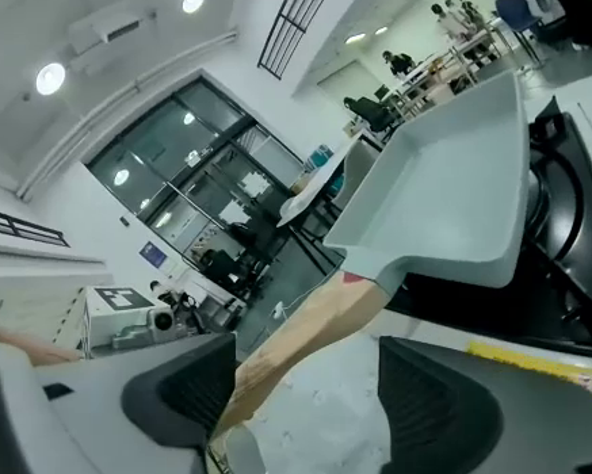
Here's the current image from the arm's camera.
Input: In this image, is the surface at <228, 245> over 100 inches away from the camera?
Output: yep
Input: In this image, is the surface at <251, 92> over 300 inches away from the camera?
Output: nope
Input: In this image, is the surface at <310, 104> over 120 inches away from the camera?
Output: yep
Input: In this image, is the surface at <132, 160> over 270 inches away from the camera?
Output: nope
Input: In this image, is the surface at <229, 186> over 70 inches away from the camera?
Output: yep
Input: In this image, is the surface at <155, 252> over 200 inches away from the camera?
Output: nope
